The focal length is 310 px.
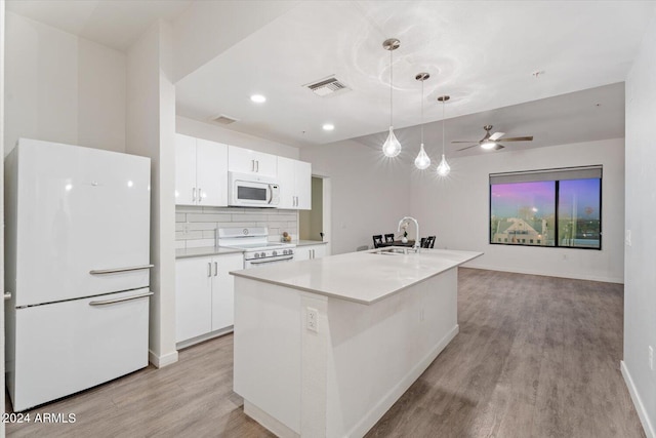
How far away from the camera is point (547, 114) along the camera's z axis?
182 inches

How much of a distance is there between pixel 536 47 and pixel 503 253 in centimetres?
629

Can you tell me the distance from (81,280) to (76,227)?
1.27 ft

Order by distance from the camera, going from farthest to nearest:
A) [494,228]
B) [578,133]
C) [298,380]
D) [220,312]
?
[494,228] > [578,133] > [220,312] > [298,380]

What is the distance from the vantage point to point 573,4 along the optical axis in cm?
175

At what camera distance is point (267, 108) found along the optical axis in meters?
3.37

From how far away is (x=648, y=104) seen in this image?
1916 millimetres

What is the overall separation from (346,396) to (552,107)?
15.5 ft

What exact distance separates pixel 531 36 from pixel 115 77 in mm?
3641

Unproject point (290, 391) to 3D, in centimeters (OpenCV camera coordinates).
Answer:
(-21, 99, 178)

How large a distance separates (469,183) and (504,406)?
6.63 metres

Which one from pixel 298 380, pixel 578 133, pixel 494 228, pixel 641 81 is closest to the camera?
pixel 298 380

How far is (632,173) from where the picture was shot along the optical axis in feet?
7.44

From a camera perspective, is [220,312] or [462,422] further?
[220,312]

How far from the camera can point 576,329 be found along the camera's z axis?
3584 millimetres

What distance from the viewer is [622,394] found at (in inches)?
88.7

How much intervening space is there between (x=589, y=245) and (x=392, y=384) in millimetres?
6702

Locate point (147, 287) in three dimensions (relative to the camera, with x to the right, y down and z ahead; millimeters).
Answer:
(-1527, 580, 2613)

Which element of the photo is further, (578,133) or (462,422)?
(578,133)

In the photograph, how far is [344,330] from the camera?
1.71 meters

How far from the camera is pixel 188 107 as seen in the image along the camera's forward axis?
341 cm

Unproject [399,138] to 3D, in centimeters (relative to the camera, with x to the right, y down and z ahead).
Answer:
(137, -153, 594)

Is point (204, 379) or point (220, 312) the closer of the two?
point (204, 379)
